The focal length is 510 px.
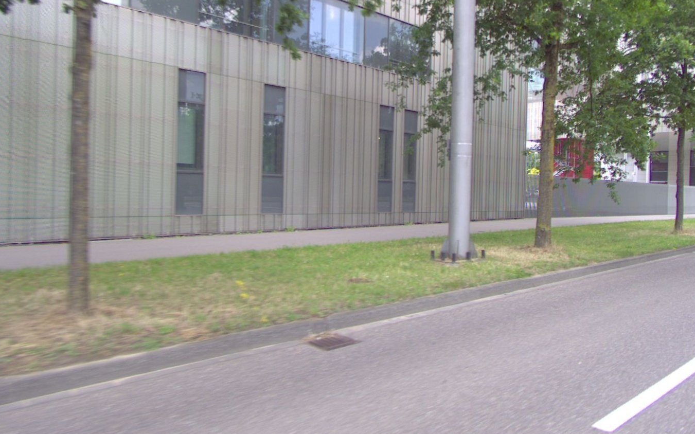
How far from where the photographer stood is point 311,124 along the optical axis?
1580cm

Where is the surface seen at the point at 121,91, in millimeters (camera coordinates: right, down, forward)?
(-5409, -2876, 11917)

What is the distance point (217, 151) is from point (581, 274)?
9.27 meters

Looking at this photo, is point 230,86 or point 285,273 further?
point 230,86

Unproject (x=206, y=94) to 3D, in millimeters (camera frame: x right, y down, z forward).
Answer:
(-3773, -3146, 13379)

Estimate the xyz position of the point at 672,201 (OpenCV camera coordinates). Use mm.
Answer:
(23939, -1102, 38464)

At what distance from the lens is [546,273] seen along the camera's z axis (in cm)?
913

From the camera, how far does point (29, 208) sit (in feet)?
35.5

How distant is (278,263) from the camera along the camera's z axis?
9.25 m

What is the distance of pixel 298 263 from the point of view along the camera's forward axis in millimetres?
9317

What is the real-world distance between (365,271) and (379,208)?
32.1ft

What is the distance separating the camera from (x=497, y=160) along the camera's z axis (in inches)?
898

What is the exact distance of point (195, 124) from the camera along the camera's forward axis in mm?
13577

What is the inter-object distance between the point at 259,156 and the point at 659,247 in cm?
1092

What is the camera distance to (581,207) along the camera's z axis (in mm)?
28559

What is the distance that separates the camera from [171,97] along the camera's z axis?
41.9 feet

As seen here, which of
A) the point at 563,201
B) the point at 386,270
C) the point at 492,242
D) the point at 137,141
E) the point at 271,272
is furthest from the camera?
the point at 563,201

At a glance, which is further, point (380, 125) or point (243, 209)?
point (380, 125)

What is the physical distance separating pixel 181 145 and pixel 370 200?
6887 mm

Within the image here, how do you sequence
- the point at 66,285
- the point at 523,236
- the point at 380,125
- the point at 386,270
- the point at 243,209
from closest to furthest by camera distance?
the point at 66,285, the point at 386,270, the point at 243,209, the point at 523,236, the point at 380,125

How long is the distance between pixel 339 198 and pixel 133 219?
21.9 ft

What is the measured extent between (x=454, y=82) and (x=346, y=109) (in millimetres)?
7281

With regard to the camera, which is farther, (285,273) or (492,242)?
(492,242)
